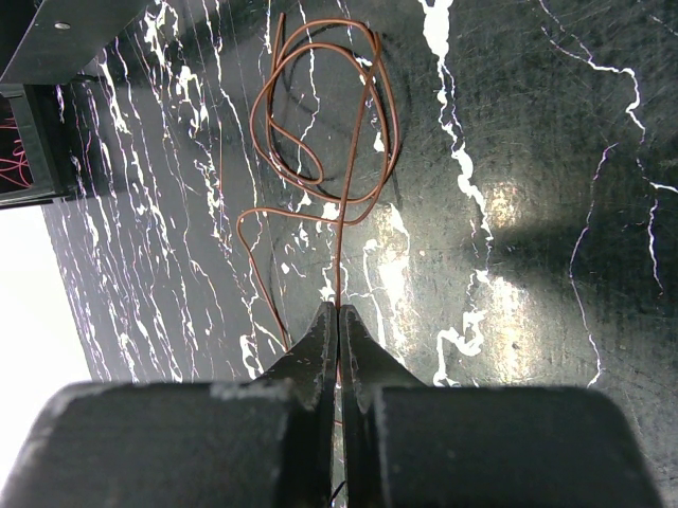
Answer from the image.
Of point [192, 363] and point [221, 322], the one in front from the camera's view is point [221, 322].
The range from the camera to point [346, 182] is 19.6 centimetres.
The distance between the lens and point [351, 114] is 19.0 centimetres.
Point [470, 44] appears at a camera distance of 14.6 centimetres.
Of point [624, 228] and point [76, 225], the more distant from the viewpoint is point [76, 225].
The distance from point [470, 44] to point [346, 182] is 7.7 centimetres.
